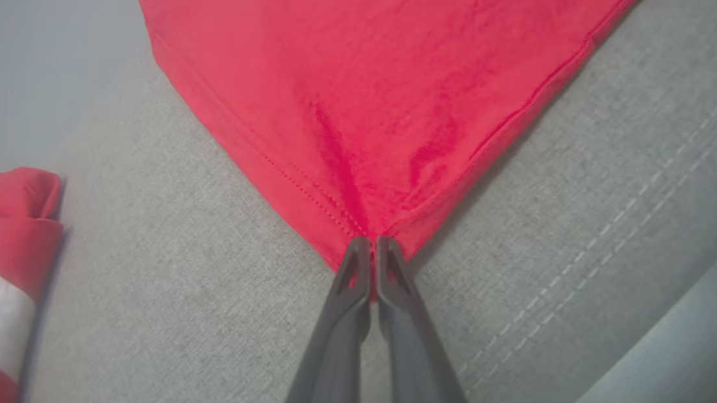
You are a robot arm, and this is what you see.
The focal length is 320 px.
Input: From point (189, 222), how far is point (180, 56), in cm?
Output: Around 12.0 cm, point to point.
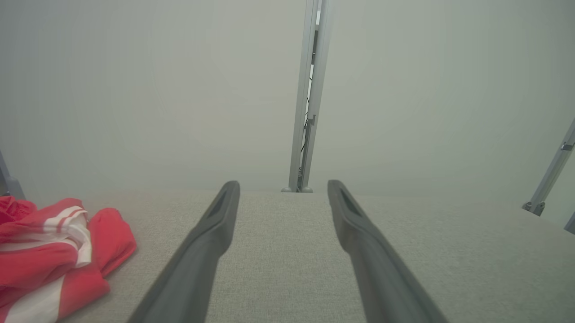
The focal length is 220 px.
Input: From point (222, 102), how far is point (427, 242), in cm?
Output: Around 60.2 cm, point to point.
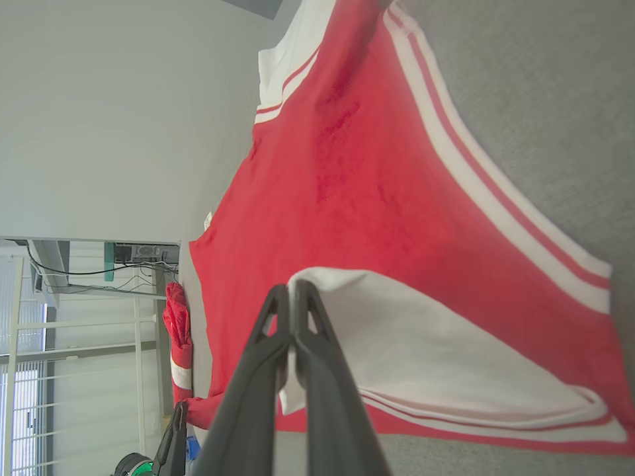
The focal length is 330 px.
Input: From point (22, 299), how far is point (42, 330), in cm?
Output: Around 25.9 cm, point to point.
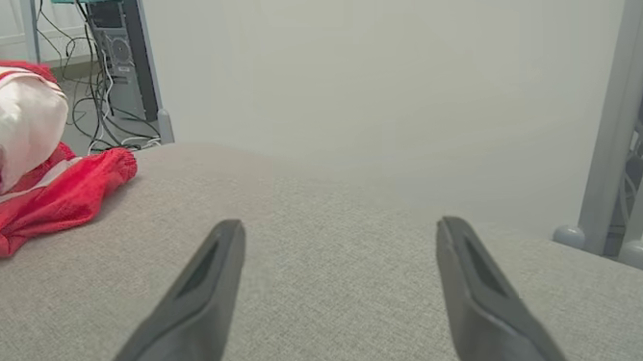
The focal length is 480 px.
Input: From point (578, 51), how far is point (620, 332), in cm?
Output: Around 37.8 cm, point to point.
